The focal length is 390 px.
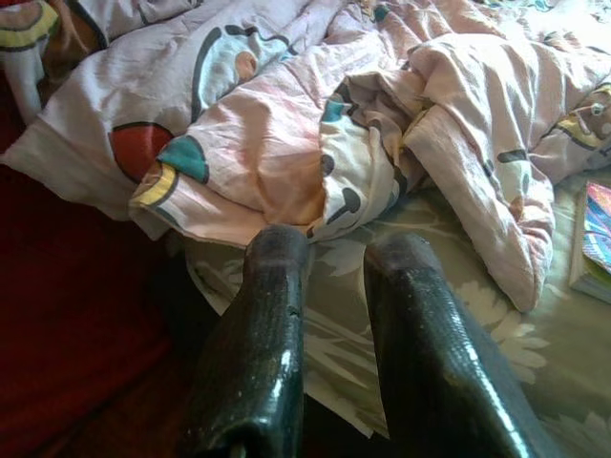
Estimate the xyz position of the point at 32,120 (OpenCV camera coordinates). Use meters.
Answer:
(-0.232, -0.094, 0.328)

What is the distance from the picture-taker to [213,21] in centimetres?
40.5

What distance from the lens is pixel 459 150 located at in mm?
294

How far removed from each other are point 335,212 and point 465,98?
0.467 ft

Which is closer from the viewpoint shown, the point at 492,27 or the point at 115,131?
the point at 115,131

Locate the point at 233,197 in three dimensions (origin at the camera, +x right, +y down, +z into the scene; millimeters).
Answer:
(-60, -28, 327)

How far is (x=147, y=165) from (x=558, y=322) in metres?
0.37

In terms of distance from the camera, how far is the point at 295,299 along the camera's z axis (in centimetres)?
6.9

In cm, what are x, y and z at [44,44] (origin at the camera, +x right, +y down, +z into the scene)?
(-22.8, -16.4, 33.7)

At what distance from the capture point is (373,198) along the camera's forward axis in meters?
0.30

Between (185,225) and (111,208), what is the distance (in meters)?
0.12

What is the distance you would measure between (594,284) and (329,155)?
0.731 ft

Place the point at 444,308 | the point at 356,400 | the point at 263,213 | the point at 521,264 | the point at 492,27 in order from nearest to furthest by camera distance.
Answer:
the point at 444,308 < the point at 521,264 < the point at 263,213 < the point at 356,400 < the point at 492,27

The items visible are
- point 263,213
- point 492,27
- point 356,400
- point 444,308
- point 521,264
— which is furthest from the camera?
point 492,27

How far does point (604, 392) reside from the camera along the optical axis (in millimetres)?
274

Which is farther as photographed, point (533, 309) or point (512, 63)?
point (512, 63)

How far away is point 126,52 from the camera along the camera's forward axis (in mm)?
363

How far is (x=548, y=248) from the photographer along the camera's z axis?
30.1cm

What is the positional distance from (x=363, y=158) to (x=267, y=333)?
260 mm

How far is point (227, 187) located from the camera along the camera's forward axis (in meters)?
0.33

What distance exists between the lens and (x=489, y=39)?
1.204 ft

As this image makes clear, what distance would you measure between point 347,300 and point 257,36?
0.30 metres

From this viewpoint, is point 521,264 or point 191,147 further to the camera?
point 191,147
